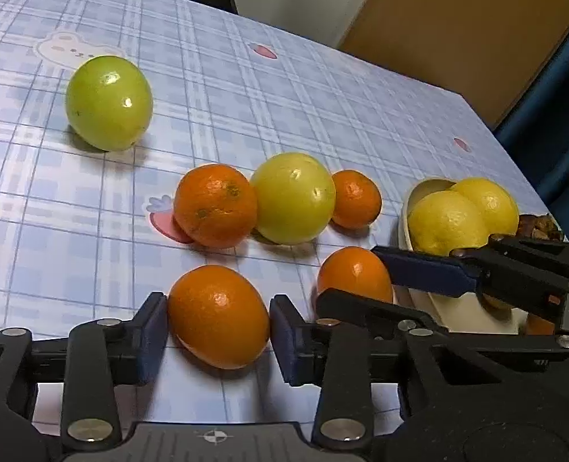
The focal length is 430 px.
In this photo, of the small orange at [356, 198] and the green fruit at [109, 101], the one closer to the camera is the green fruit.
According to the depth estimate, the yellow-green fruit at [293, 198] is eight inches from the camera.
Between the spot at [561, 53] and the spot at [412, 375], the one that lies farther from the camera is the spot at [561, 53].
